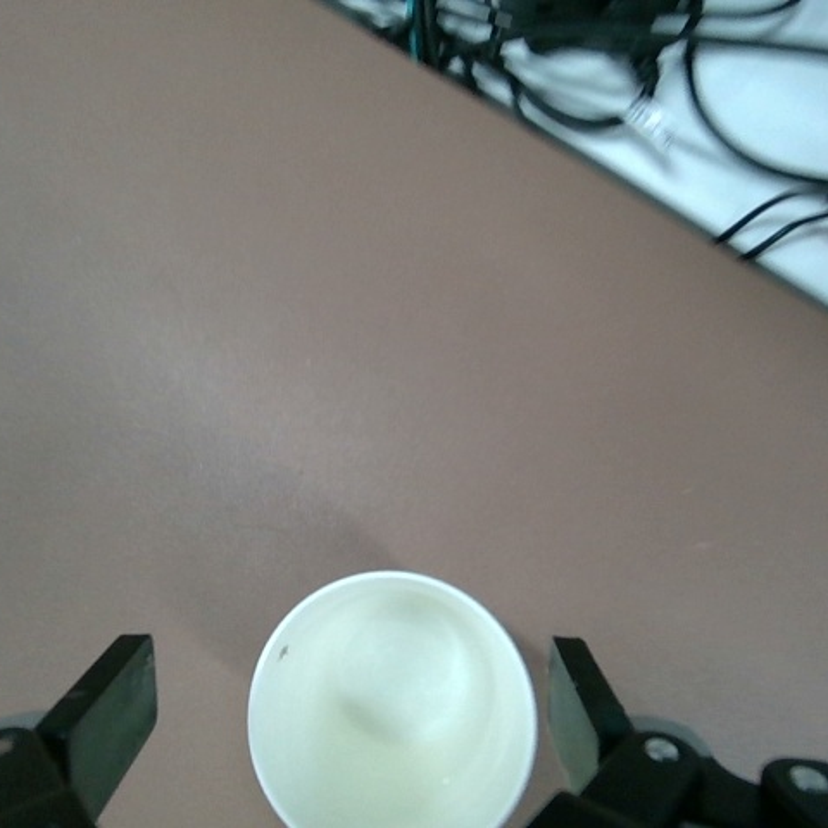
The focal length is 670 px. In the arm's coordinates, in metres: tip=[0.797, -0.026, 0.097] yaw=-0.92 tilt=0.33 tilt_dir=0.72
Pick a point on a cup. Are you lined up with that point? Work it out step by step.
Cup: at (392, 708)
Going straight down, the gripper lands at: (375, 641)
Offset right in the picture ≈ 0.006 m
Offset up in the picture ≈ -0.025 m
Picture right, in the arm's axes = (cos(yaw), sin(yaw)) = (cos(-0.92), sin(-0.92)) = (0.606, -0.796)
Picture up, in the arm's axes = (-sin(yaw), cos(yaw)) = (0.796, 0.606)
Move = offset right × picture right + offset up × picture up = 0.006 × (0.606, -0.796) + (-0.025) × (0.796, 0.606) = (-0.016, -0.020) m
Target = tip + move = (0.797, -0.026) + (-0.016, -0.020) = (0.781, -0.046) m
Distance to move = √((-0.016)² + (-0.020)²) = 0.026 m
Lined up (within 0.02 m)? 0.026 ≥ 0.02, so no
